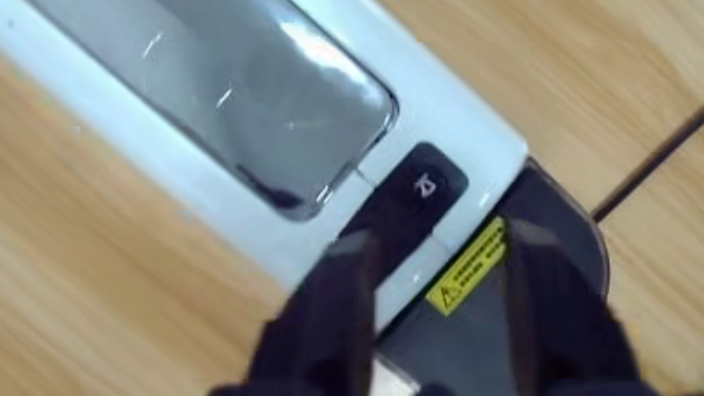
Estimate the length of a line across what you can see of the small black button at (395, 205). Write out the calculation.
Real size ~ 2.0 cm
Endpoints: (378, 190), (428, 234)
Size in pixels = sqrt((428 - 378)**2 + (234 - 190)**2) = 67 px
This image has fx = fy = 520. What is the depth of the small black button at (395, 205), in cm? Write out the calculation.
Depth = focal length * real size / size in pixels = 520 * 2.0 / 67 = 15.5 cm
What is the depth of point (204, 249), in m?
0.370
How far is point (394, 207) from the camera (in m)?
0.156
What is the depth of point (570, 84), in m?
0.375
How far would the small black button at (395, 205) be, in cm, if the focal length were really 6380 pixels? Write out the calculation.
Depth = focal length * real size / size in pixels = 6380 * 2.0 / 67 = 190.4 cm
